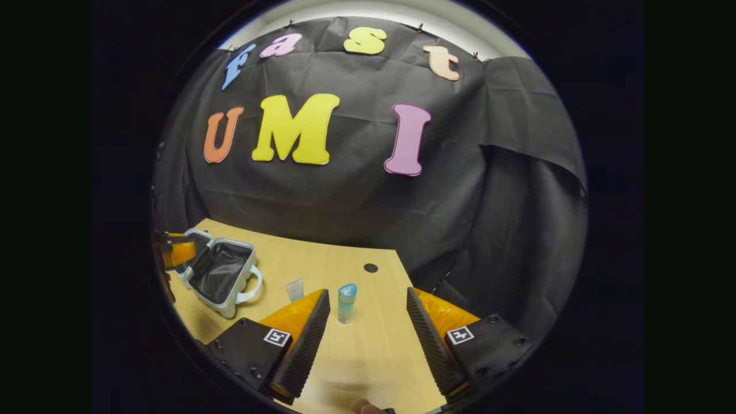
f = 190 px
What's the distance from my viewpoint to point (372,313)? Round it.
~43 cm
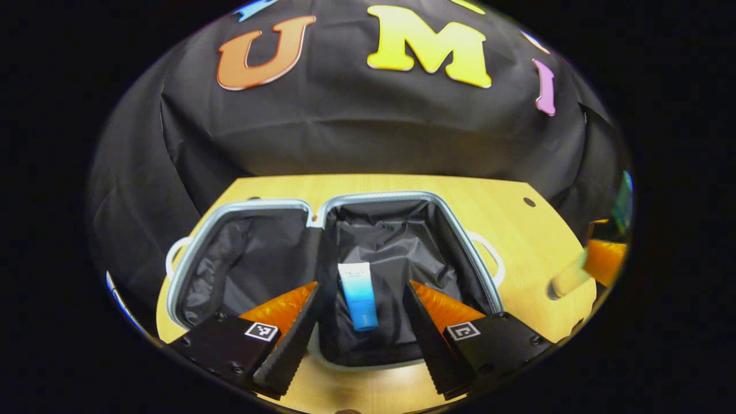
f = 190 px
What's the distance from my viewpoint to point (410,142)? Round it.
~45 cm
